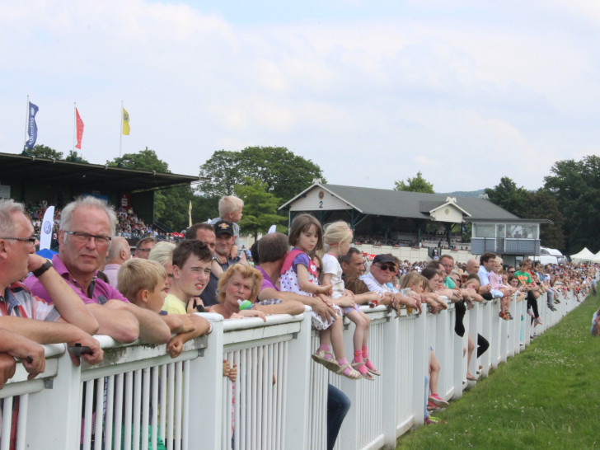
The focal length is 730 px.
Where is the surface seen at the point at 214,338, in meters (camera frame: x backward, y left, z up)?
(-3.49, 0.41, -0.54)

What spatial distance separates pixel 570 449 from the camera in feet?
22.0

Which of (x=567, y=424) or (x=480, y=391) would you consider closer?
(x=567, y=424)

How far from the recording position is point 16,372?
224 cm

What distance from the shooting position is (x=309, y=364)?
496 centimetres

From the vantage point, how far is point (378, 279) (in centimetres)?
783

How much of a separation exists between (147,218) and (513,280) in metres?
38.1

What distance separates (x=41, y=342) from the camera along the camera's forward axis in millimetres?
2336

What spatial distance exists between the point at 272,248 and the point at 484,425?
3406 millimetres

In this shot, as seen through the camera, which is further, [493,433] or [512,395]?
[512,395]

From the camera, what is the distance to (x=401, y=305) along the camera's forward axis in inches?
294

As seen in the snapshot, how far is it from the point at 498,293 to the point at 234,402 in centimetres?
1035

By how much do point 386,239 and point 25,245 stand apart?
7208 cm

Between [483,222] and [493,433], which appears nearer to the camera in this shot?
[493,433]

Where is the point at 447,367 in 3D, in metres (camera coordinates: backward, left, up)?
(-9.65, -1.93, -1.87)

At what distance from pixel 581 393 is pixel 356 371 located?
5.54 m

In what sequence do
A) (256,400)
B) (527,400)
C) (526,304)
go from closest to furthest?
(256,400)
(527,400)
(526,304)

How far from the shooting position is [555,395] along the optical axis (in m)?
9.76

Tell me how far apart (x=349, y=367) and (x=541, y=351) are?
461 inches

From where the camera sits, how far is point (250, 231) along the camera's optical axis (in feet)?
256

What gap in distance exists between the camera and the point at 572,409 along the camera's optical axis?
877cm

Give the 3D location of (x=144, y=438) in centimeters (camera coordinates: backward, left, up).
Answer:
(-298, 63, -87)

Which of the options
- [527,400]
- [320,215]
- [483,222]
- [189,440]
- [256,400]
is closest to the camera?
[189,440]
